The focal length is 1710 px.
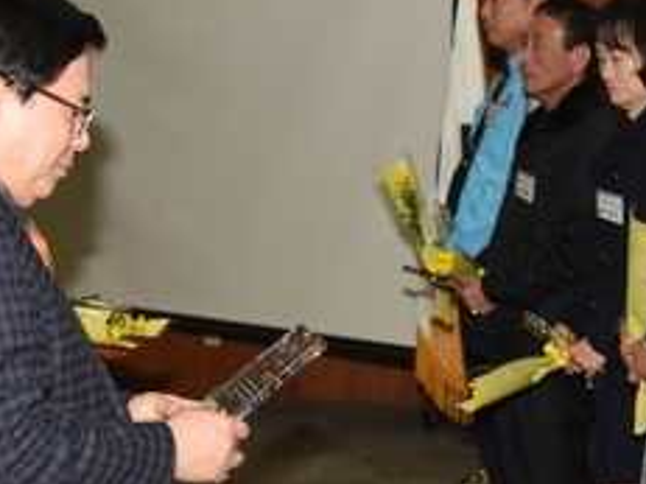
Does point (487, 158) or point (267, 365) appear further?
point (487, 158)

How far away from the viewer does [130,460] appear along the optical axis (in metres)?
1.95

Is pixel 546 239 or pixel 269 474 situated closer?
pixel 546 239

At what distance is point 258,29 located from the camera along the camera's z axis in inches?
260

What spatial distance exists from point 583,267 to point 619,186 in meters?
0.30

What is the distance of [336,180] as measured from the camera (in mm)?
6432

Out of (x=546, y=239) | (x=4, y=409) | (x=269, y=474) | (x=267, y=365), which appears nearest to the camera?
(x=4, y=409)

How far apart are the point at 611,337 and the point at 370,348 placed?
2.39 m

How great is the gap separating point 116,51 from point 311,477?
1960mm

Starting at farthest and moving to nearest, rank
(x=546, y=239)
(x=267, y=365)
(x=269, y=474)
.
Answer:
(x=269, y=474) > (x=546, y=239) > (x=267, y=365)

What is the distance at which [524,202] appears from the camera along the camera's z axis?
437 centimetres

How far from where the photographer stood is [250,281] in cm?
674

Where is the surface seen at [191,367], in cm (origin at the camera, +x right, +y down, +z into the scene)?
(-57, 55, 754)

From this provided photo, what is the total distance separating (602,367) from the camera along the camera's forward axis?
4006 millimetres

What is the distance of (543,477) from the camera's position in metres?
4.34

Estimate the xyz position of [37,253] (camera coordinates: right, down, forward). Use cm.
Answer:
(-34, 1, 205)

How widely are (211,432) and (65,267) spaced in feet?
17.2

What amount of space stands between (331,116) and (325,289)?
66 cm

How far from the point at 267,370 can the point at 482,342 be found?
2.21 metres

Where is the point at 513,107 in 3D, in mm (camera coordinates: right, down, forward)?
(506, -357, 4528)

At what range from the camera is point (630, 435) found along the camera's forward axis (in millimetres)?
3840

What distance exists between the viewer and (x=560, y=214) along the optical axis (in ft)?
13.7
